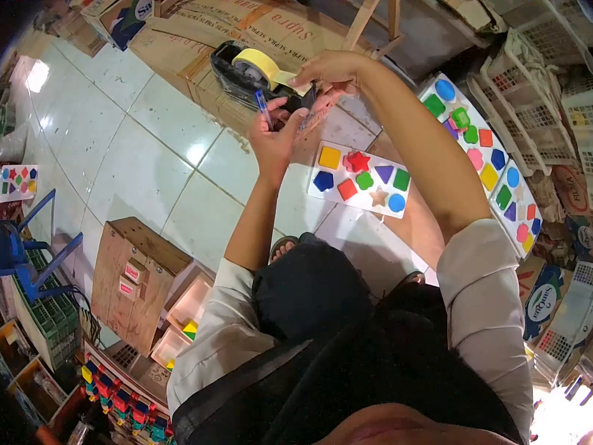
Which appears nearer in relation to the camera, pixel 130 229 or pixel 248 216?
pixel 248 216

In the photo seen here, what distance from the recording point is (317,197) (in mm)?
640

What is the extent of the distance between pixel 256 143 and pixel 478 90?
53.1 cm

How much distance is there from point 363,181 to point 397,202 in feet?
0.420

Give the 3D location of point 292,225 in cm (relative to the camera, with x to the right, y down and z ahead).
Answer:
(-1.1, 1.0, 67.1)

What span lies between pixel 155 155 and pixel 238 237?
1.667 feet

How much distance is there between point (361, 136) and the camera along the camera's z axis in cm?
63.1

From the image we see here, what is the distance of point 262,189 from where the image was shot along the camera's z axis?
349mm

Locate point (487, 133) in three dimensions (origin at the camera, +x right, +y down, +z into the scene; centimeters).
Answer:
(47.4, -23.0, 39.2)

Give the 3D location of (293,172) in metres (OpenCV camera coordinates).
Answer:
(-0.009, -0.144, 0.644)

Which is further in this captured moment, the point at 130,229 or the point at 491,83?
the point at 130,229

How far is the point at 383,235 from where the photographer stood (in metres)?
0.671

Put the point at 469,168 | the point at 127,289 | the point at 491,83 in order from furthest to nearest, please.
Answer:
the point at 127,289 → the point at 491,83 → the point at 469,168

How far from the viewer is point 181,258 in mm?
602

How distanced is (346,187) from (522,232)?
579 mm

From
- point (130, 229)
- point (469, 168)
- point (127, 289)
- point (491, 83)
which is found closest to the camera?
point (469, 168)

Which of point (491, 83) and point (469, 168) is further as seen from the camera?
point (491, 83)

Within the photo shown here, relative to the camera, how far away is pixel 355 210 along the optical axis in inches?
25.52

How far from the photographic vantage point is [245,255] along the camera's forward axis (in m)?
0.357

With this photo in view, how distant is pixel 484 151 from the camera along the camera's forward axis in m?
0.402

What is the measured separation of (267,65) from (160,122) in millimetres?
519

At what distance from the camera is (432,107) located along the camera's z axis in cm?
39.4

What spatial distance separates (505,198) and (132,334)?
119.4 cm
